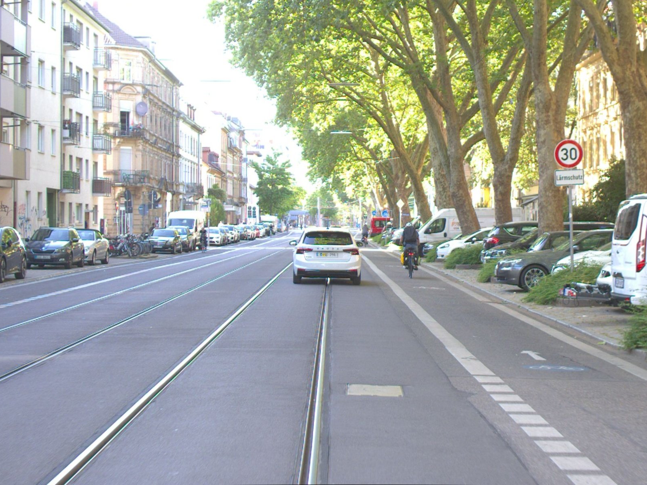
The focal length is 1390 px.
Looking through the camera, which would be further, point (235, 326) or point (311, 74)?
point (311, 74)

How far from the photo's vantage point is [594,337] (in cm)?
2004

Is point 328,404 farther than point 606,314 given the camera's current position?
No

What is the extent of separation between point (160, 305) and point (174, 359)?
31.4ft

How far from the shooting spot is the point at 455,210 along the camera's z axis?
223 feet

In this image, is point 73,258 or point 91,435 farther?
point 73,258

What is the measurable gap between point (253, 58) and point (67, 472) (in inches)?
2818

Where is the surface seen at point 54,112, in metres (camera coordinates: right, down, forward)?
(-13.99, -6.70, 72.35)

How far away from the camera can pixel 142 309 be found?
2361 cm

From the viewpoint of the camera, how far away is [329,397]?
1198 centimetres

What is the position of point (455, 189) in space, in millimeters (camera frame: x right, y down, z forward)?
(6810, -2725, 71504)

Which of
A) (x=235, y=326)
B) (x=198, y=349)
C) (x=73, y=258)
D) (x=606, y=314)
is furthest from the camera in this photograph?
(x=73, y=258)

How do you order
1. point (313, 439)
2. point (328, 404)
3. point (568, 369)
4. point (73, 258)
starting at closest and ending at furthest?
point (313, 439)
point (328, 404)
point (568, 369)
point (73, 258)

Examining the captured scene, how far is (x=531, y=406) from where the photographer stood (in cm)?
1185

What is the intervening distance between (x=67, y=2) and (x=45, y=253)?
31063 mm

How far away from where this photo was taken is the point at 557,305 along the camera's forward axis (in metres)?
26.6

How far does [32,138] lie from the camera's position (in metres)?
63.1

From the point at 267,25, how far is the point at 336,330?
148 feet

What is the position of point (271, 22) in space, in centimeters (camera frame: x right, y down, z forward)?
(-234, -992, 6290)

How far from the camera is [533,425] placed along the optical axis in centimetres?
1074

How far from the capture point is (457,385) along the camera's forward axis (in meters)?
13.2

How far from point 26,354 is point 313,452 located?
7362mm

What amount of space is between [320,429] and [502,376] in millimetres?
3966
